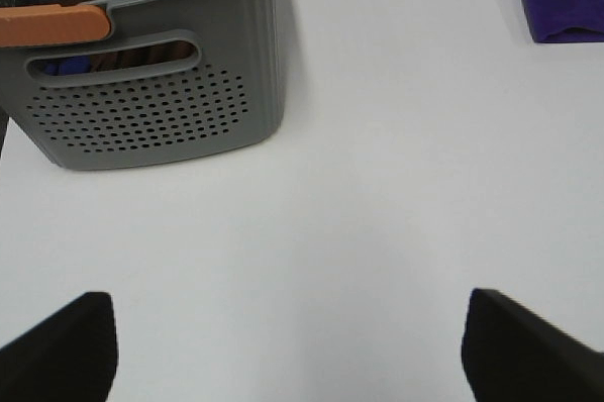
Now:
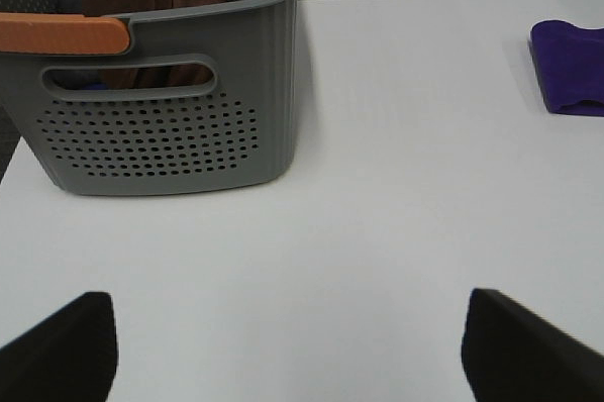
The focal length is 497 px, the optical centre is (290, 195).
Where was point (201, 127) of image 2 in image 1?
[190, 98]
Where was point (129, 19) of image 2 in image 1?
[107, 5]
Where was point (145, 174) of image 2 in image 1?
[140, 146]
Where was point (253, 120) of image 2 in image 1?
[240, 86]
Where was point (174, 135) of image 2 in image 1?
[164, 109]
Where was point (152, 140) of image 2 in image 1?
[142, 115]
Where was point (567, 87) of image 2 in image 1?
[552, 14]
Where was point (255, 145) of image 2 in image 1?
[245, 110]
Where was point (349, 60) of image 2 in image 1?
[332, 1]
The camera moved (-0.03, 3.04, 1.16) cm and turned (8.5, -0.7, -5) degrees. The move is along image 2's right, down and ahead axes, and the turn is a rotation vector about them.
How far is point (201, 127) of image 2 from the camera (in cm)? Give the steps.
Same point in image 1: (190, 98)
Lens distortion: small
Without the rotation = (190, 98) rotated by (-8.5, 0.7, 5) degrees = (204, 165)
Disparity in y = 165 − 127 = 38 px
Pixels from centre = 165 − 195 = -30 px
Depth = (focal length × move down − pixels from centre × move ahead) ÷ disparity = (497 × 3.04 − (-30) × 1.16) ÷ 38 = (1510.88 − (-34.8)) ÷ 38 = 1545.68 ÷ 38 = 40.7 cm
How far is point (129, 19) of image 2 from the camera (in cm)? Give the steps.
Same point in image 1: (107, 5)
Lens distortion: small
Without the rotation = (107, 5) rotated by (-8.5, 0.7, 5) degrees = (135, 72)
Disparity in y = 72 − 19 = 53 px
Pixels from centre = 72 − 195 = -123 px
Depth = (focal length × move down − pixels from centre × move ahead) ÷ disparity = (497 × 3.04 − (-123) × 1.16) ÷ 53 = (1510.88 − (-142.68)) ÷ 53 = 1653.56 ÷ 53 = 31.2 cm
